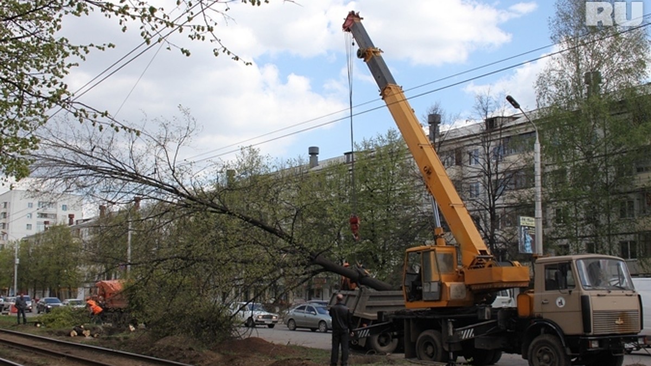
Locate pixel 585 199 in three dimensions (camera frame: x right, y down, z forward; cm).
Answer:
(1294, 84, 3444)

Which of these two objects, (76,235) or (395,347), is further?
(76,235)

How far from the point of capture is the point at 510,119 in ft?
126

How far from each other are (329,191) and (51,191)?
79.2 ft

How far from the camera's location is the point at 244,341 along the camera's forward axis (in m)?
19.9

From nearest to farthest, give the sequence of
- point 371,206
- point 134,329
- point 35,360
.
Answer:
1. point 35,360
2. point 134,329
3. point 371,206

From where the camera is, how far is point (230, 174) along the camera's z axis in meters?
20.3

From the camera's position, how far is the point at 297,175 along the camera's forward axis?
2447 cm

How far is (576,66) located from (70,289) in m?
60.6

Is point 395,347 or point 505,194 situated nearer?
point 395,347

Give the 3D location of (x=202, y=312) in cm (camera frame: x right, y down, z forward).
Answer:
(-343, 359, 1919)

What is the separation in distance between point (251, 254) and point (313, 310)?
17.1m

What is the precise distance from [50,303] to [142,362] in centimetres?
4131

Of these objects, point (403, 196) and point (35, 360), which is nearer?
point (35, 360)

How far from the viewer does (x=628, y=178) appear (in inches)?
1348

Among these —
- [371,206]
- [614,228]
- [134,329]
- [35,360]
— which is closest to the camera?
[35,360]

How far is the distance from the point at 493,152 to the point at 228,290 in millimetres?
22520

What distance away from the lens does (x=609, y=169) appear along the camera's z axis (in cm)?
3459

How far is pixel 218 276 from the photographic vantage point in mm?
18609

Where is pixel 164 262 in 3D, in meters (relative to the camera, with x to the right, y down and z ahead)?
(-4.52, 2.24, 19.42)

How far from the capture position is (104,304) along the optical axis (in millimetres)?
31312

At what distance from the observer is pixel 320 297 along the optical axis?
61.1 m

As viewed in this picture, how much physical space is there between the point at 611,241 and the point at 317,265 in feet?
67.0
